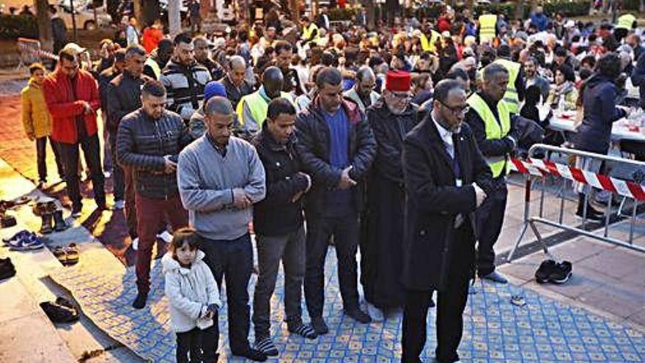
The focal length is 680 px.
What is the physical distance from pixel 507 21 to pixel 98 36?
58.6ft

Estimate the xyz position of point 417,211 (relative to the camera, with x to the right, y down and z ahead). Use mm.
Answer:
(614, 194, 4371)

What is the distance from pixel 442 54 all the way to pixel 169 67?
5479 mm

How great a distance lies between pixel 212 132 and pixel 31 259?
368 centimetres

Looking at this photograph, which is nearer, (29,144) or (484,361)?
(484,361)

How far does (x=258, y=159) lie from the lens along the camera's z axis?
4.63 m

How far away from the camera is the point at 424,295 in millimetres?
4562

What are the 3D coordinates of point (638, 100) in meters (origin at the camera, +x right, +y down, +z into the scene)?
(4.99, -1.28, 10.66)

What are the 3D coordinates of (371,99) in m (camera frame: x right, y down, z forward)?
(0.44, -0.73, 5.97)

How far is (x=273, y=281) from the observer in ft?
16.5

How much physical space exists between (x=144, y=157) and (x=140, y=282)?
112 cm

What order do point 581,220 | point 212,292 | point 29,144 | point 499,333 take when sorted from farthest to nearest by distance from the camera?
point 29,144 → point 581,220 → point 499,333 → point 212,292

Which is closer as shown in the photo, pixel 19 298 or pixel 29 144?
pixel 19 298

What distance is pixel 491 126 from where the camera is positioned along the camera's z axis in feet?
19.2

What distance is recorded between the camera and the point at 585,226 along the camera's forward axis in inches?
299

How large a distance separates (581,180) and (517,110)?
5.09 ft

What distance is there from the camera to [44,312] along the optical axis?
19.1ft

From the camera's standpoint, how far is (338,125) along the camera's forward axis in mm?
5168

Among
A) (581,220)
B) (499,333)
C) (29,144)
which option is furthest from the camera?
(29,144)

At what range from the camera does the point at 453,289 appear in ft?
15.2

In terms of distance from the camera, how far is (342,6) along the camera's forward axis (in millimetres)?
33219

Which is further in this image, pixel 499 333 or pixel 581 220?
pixel 581 220

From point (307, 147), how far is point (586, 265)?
3359 millimetres
